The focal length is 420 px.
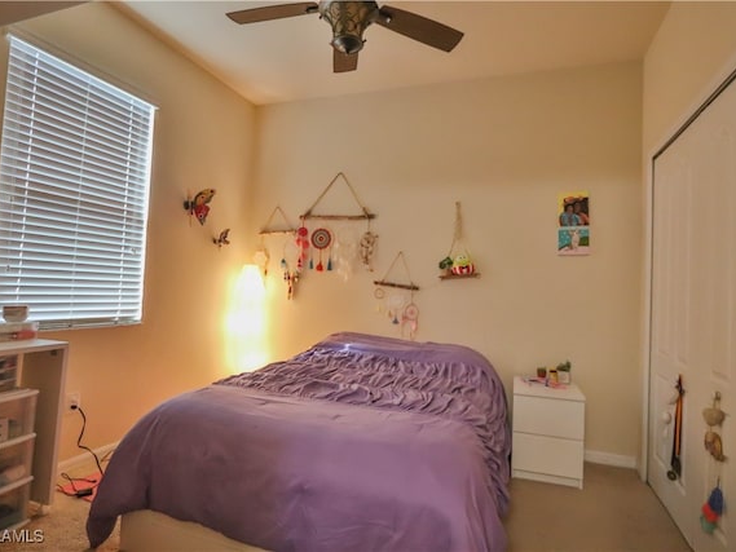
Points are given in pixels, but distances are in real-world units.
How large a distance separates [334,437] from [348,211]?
2377 millimetres

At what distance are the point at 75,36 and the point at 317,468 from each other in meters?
2.70

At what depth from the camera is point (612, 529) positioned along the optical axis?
2.06 metres

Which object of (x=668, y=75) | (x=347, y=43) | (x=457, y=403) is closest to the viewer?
(x=347, y=43)

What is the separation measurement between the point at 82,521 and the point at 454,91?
3.61 metres

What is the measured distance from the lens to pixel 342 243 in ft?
11.7

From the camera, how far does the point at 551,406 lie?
2.51m

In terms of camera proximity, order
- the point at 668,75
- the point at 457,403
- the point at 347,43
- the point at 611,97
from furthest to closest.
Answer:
1. the point at 611,97
2. the point at 668,75
3. the point at 457,403
4. the point at 347,43

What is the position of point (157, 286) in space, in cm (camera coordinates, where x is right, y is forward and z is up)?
(-151, 297, -7)

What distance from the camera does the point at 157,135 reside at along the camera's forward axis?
2.92 metres

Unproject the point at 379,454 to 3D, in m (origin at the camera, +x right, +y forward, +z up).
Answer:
(0.04, 1.41, -0.61)

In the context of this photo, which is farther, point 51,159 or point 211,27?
point 211,27

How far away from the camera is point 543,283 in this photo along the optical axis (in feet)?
9.91

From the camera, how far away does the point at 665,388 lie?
2.34 meters

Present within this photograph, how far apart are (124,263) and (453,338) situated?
238cm

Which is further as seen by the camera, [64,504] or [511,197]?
[511,197]

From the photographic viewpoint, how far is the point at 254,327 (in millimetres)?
3800

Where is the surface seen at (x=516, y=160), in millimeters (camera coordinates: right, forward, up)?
(1124, 3135, 870)

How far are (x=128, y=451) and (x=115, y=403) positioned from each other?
1.22 meters

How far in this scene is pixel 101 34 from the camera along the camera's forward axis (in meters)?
2.53

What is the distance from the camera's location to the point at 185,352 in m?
3.24

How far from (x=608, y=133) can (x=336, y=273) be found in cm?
230

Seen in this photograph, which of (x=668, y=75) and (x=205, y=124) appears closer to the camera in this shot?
(x=668, y=75)
